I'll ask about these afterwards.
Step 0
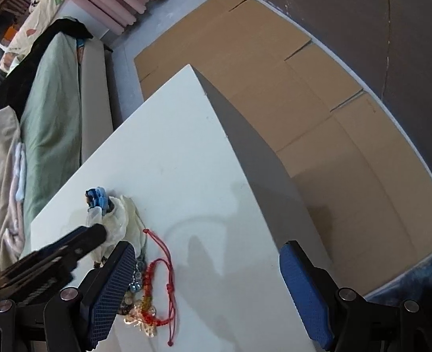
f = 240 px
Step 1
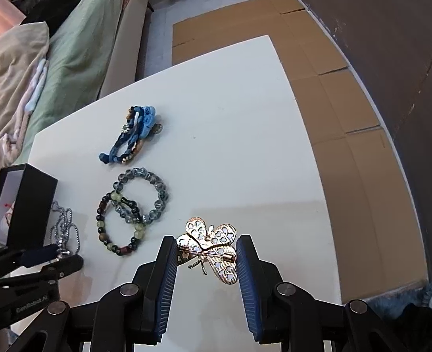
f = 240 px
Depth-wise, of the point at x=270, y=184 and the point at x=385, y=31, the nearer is the point at x=270, y=184.
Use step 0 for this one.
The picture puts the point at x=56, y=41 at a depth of 86.3 cm.
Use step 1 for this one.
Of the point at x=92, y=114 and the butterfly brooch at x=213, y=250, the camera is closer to the butterfly brooch at x=213, y=250.
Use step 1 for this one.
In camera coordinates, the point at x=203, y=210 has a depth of 20.9 cm.
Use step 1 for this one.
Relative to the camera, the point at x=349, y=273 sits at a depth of 50.0 cm.
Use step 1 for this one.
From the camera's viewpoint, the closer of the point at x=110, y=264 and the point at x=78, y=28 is the point at x=110, y=264.
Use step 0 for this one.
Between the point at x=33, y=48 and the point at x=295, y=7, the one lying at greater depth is the point at x=33, y=48.
